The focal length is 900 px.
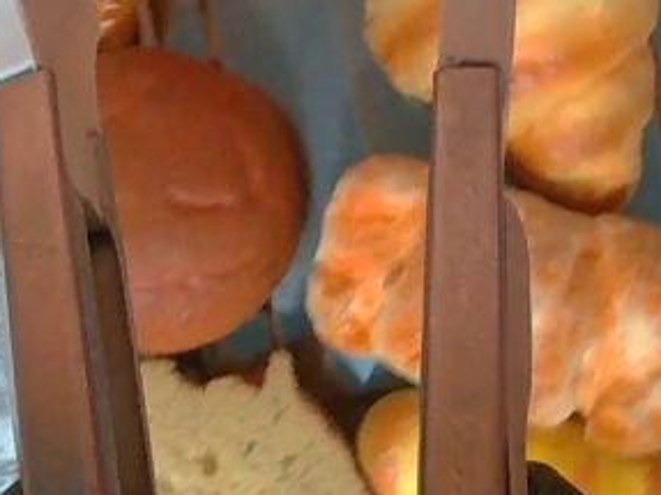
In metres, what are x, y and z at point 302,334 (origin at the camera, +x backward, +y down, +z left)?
(-0.288, 0.028, 0.009)

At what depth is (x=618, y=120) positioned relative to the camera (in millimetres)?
241

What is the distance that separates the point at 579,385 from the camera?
243 mm

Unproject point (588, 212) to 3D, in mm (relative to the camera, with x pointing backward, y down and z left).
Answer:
(-252, -10, -71)

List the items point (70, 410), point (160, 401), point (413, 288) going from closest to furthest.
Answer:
point (70, 410) → point (413, 288) → point (160, 401)

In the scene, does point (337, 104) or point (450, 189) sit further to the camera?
point (337, 104)

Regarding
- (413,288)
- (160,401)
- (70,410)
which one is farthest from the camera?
(160,401)

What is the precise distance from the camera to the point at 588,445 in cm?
25.0

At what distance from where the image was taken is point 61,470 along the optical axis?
80 millimetres

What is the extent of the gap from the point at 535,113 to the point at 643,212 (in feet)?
0.180

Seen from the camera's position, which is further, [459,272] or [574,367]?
[574,367]

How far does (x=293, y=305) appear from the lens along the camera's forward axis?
0.288 meters

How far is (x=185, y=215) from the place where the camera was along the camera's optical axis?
9.64 inches

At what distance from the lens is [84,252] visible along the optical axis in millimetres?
87

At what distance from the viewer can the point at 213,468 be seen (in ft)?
0.886

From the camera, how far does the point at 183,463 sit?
271mm

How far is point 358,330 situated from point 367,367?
3.2cm

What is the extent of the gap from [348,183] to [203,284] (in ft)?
0.162

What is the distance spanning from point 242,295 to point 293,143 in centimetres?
5.3

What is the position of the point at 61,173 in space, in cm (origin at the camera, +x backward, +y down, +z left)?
(-8.6, -0.7, 2.6)

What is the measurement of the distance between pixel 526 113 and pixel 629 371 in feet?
0.236

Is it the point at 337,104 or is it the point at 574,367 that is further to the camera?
the point at 337,104

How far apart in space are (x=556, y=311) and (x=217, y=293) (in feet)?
0.300
